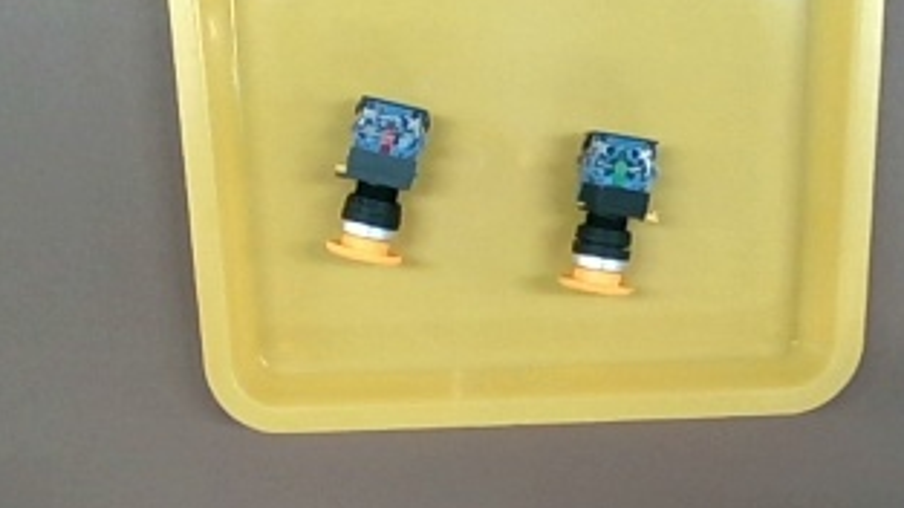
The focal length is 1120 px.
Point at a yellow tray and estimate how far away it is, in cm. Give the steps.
Position in the image: (685, 4)
Endpoints: (187, 157), (873, 131)
Apparent size = √((873 - 187)² + (157 - 131)²) = 686 px
Physical size ≈ 33.2 cm
Distance from the camera = focal length × physical size / apparent size = 1120 × 33.2 / 686 = 54.2 cm
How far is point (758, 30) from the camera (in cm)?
54.9
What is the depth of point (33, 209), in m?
0.572
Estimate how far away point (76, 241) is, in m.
0.577
